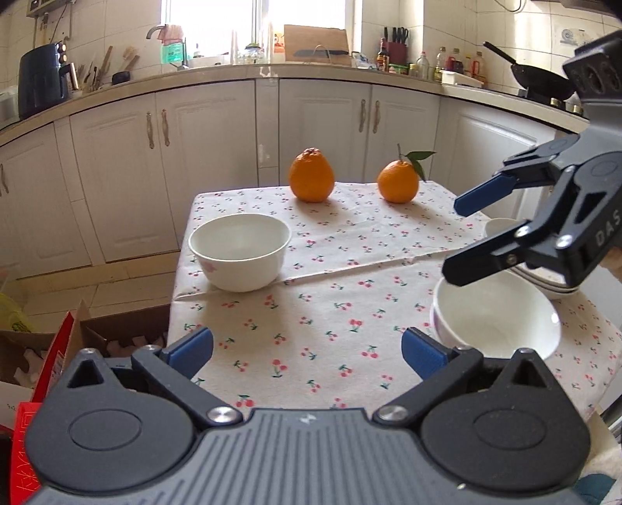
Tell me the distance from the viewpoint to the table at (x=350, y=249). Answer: About 38.4 cm
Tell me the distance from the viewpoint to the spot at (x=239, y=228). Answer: About 34.0 cm
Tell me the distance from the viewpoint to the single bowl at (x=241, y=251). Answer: About 34.4 cm
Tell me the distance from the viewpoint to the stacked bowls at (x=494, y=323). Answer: About 22.6 cm
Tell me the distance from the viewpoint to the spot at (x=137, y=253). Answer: About 112.8 cm
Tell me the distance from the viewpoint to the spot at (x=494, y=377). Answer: About 7.5 cm
